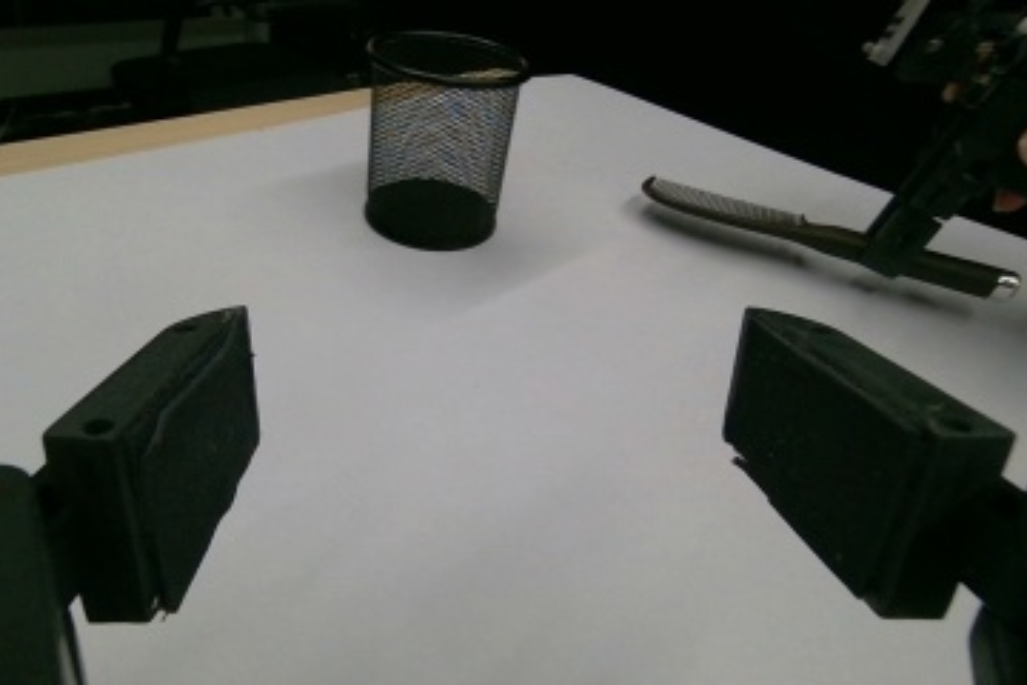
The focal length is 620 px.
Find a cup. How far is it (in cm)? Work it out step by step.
Position in the image: (443, 135)
Opposite edges: (369, 141), (509, 141)
Size in pixels = 509 - 369 = 140 px
Physical size ~ 7.7 cm
Distance from the camera = focal length * physical size / size in pixels = 620 * 7.7 / 140 = 34.1 cm
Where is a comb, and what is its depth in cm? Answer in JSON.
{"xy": [731, 212], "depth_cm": 40.8}
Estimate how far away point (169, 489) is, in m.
0.074
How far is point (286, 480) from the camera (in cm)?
22.6
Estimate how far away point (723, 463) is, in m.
0.260
